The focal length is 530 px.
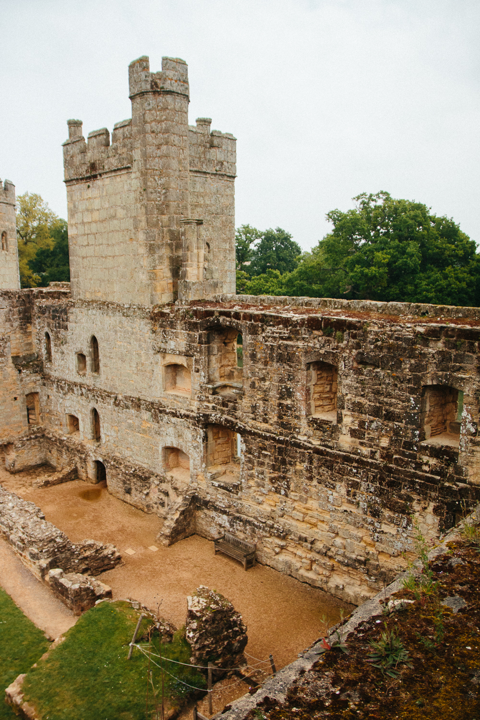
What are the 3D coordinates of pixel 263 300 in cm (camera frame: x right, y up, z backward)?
(53, 135, -1211)

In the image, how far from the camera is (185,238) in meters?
13.2

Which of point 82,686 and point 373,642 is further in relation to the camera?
point 82,686

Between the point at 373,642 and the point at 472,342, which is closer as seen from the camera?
the point at 373,642

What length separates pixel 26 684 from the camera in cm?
796

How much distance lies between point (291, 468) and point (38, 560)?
18.3ft

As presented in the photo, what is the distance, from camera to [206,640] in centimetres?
831

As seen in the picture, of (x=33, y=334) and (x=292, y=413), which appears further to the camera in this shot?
(x=33, y=334)

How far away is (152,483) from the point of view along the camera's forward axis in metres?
14.1

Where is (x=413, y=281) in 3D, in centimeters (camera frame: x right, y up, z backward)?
(947, 432, -2908)

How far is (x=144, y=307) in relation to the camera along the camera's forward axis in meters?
13.7

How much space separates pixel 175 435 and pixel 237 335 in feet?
9.67

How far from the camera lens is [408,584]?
4.89m

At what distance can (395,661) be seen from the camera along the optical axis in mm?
3984

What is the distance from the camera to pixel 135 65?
1285 cm

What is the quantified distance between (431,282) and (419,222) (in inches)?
165

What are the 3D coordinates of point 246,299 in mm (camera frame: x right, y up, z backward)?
(140, 1421, -12438)

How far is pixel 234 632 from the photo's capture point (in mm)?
8594

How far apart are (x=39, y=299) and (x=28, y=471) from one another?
5.92 m

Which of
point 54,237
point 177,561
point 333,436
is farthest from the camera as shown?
point 54,237

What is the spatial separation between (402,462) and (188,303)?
6456 mm

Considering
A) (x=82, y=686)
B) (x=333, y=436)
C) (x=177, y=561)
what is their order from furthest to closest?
1. (x=177, y=561)
2. (x=333, y=436)
3. (x=82, y=686)

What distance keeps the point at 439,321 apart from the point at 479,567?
15.3 feet
